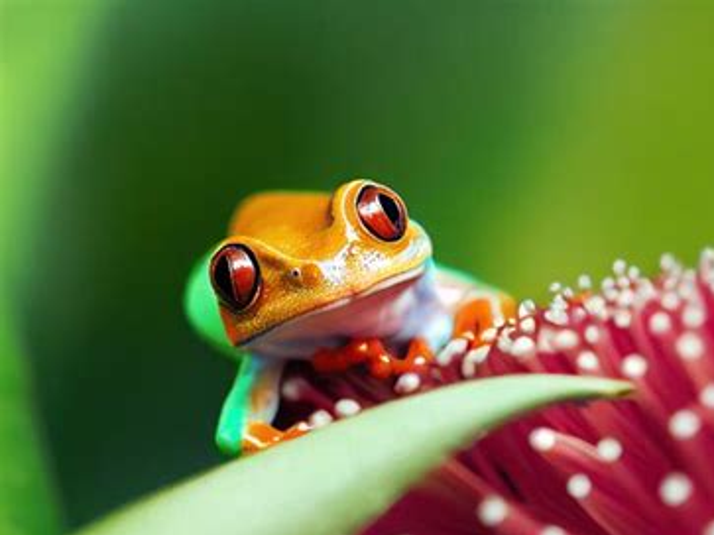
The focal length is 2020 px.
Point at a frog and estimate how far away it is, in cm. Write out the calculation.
Pixel: (327, 297)
Endpoints: (197, 333), (504, 294)
Span in pixels = sqrt((504 - 197)**2 + (333 - 294)**2) = 309 px
True span ~ 2.8 cm
Depth = focal length * true span / span in pixels = 2020 * 2.8 / 309 = 18.3 cm
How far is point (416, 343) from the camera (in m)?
0.19
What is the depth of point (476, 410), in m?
0.13
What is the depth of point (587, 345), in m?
0.17
